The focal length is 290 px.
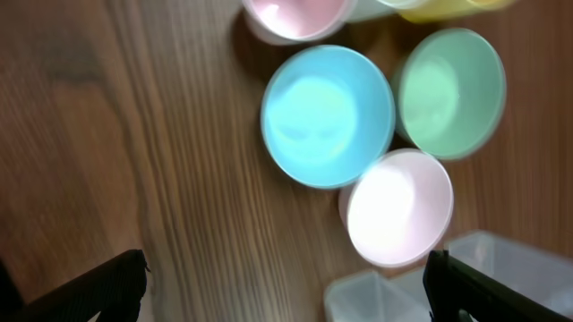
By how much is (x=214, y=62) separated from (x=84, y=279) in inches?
8.73

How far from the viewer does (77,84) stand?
0.235 m

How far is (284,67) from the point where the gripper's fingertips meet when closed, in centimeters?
18.2

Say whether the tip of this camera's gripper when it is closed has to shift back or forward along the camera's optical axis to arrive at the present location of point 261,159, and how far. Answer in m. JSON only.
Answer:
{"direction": "forward", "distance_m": 0.191}

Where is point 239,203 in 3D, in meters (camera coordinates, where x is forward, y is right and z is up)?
(0.288, -0.047, -0.041)

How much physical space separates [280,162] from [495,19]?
0.299 m

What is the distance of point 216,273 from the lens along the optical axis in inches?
11.62

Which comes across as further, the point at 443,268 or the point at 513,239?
the point at 513,239

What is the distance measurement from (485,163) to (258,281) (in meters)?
0.311

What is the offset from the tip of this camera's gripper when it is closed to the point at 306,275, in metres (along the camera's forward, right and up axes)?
(0.227, 0.023, -0.093)

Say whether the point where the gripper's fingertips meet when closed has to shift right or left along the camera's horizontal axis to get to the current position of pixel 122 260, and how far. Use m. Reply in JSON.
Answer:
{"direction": "left", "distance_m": 0.047}

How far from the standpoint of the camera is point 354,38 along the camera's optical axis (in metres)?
0.287

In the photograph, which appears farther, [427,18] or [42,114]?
[427,18]

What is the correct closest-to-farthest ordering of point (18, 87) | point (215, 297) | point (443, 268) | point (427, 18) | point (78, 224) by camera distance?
1. point (443, 268)
2. point (18, 87)
3. point (78, 224)
4. point (427, 18)
5. point (215, 297)

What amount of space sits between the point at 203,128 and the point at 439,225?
25.8 cm

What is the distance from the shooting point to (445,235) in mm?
364

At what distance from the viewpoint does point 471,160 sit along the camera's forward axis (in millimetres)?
353

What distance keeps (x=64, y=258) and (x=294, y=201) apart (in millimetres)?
216

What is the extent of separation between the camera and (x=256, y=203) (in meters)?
0.292

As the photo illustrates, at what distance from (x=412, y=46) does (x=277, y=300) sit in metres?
0.309

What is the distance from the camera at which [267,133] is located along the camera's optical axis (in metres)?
0.255

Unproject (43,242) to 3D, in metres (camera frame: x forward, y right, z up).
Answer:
(0.250, -0.212, -0.071)

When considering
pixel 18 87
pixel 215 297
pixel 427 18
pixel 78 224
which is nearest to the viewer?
pixel 18 87

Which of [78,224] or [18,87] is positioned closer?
[18,87]

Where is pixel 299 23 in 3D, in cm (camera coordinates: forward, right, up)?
(26.7, 1.1, 12.7)

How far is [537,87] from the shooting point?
1.184 feet

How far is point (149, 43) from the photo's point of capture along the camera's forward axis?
9.55 inches
